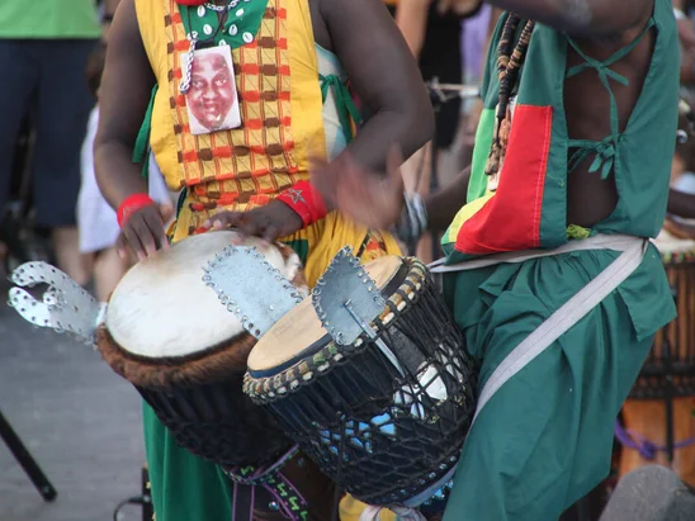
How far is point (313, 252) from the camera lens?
230 inches

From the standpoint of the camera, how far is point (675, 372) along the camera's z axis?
8.37 m

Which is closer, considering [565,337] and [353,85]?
[565,337]

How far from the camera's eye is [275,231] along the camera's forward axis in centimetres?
544

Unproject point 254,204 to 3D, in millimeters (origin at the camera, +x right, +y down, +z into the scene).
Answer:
(-206, -123, 5769)

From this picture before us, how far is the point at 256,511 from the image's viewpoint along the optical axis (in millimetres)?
5859

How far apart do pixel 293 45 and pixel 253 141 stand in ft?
0.76

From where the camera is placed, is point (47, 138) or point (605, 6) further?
point (47, 138)

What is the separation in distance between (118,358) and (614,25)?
1352mm

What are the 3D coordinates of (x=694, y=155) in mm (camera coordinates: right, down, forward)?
(1300, -395, 9782)

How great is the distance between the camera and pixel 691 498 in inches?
195

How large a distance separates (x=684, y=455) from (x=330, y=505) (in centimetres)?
296

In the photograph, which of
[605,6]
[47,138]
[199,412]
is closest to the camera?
[605,6]

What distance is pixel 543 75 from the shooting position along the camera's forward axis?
4.84 m

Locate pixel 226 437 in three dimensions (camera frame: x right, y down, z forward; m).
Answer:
(-0.25, 0.37, 5.44)

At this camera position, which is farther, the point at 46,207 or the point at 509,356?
the point at 46,207

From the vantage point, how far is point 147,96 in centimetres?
620

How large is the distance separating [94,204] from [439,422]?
9.18 m

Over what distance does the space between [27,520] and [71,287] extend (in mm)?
3574

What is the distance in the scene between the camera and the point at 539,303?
197 inches

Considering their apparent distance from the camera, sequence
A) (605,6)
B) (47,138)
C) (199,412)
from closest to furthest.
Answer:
(605,6) < (199,412) < (47,138)

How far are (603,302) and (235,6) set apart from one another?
120cm

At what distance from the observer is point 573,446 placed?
4.92 metres
